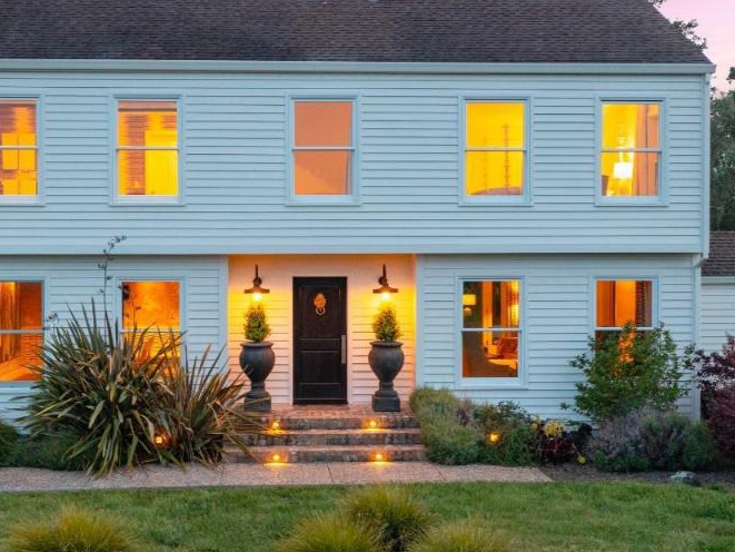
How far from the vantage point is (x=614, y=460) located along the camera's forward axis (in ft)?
37.2

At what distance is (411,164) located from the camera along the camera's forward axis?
1295 cm

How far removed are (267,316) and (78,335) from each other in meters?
3.00

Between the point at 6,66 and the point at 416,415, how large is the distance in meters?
7.92

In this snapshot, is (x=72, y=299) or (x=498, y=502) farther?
(x=72, y=299)

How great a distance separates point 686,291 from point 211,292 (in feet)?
24.2

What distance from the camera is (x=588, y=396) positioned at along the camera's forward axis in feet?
41.4

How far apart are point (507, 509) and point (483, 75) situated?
6.92 meters

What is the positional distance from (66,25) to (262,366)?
6361mm

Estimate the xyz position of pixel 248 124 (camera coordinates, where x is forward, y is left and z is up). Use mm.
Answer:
(12712, 1818, 2307)

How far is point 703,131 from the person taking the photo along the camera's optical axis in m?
13.3

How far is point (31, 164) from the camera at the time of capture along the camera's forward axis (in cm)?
1252

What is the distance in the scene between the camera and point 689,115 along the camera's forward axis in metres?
13.3

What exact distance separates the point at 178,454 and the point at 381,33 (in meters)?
7.35

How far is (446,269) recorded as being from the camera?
43.3 feet

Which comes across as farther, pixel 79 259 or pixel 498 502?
pixel 79 259

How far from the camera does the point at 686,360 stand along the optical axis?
42.9ft

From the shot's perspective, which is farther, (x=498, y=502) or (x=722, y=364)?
(x=722, y=364)

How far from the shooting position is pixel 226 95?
12.7m

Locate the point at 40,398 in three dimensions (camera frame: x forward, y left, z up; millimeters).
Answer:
(11339, 4502, -1691)

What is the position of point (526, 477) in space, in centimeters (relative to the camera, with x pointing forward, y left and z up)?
(1071, -198, -253)
